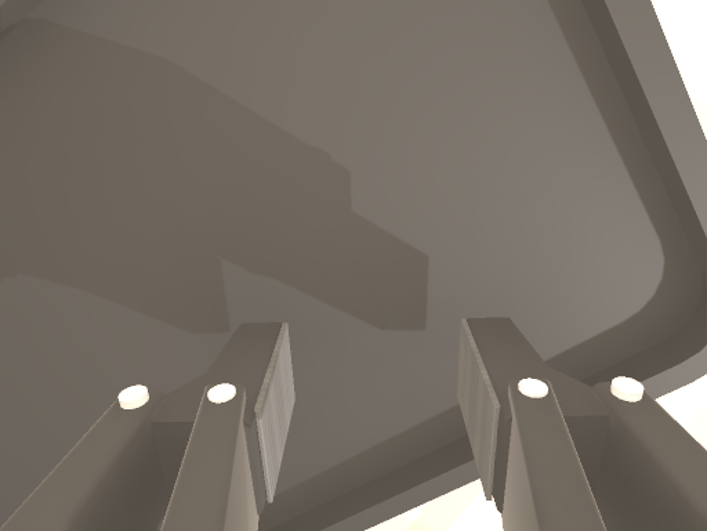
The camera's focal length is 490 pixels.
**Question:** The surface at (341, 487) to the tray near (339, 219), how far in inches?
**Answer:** 3.4 inches.

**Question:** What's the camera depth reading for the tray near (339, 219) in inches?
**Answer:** 4.5 inches.

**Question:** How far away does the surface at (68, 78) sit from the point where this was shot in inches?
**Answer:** 4.1 inches.

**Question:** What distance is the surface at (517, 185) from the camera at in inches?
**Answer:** 4.4 inches.

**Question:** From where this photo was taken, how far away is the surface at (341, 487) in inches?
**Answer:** 5.8 inches.

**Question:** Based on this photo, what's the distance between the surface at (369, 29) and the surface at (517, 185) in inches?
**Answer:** 1.8 inches.

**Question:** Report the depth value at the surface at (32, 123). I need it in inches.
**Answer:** 4.3 inches.

